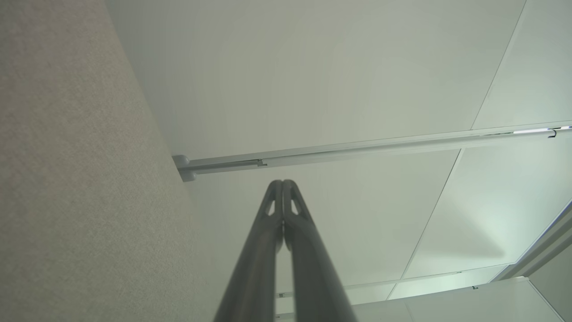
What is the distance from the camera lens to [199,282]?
1.155 feet

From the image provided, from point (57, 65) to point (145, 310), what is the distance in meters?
0.228

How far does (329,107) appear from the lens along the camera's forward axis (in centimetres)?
65.2

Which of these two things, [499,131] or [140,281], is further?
[499,131]

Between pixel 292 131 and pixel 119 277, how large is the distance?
574 mm

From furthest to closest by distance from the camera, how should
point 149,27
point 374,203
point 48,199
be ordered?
point 374,203, point 149,27, point 48,199

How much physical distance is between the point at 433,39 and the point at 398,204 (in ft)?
1.948

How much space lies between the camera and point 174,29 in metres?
0.523

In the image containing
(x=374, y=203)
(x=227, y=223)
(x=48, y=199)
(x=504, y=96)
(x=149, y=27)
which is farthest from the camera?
(x=227, y=223)

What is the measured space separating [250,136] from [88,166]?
0.553 metres

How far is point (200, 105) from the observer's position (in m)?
0.644

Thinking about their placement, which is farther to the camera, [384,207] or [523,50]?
[384,207]

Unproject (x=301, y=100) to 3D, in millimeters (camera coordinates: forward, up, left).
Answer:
(640, 162, -49)

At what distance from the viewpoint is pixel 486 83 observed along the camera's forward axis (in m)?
0.593

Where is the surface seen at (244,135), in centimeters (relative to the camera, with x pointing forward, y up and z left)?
(71.2, 6.7, 12.9)

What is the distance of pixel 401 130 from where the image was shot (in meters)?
0.682

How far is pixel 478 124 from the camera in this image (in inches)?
26.30

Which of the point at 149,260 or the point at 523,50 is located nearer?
the point at 149,260

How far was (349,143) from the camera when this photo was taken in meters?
0.706

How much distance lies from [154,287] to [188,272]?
0.090 metres

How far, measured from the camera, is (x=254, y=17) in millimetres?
513

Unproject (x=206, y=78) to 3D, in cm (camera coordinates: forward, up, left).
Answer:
(59.8, 21.1, 21.2)

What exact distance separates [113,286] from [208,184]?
0.683 meters
